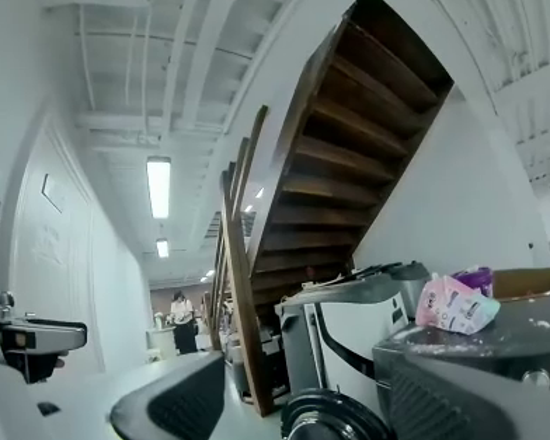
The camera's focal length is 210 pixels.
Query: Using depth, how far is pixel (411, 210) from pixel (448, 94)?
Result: Approximately 112.4 centimeters.
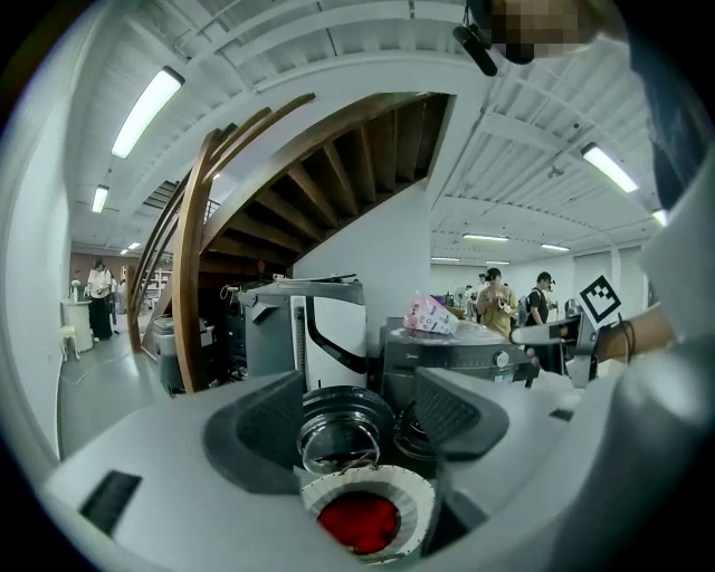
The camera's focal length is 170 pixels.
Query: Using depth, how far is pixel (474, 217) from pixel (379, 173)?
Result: Approximately 253.5 centimeters.
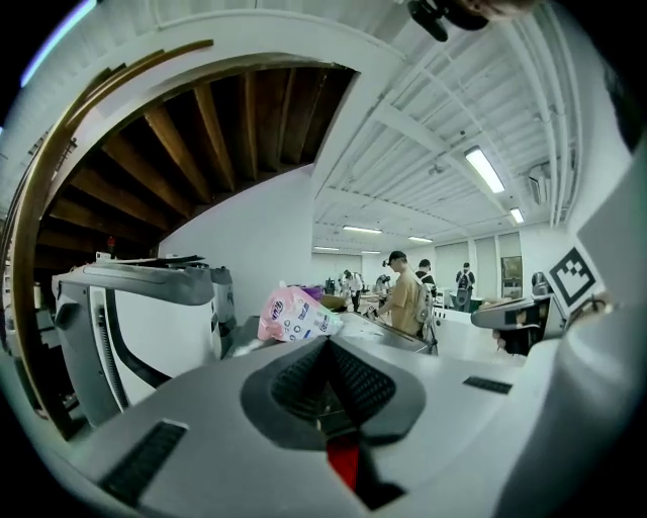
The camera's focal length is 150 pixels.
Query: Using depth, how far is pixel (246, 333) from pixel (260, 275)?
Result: Approximately 114.1 centimeters.
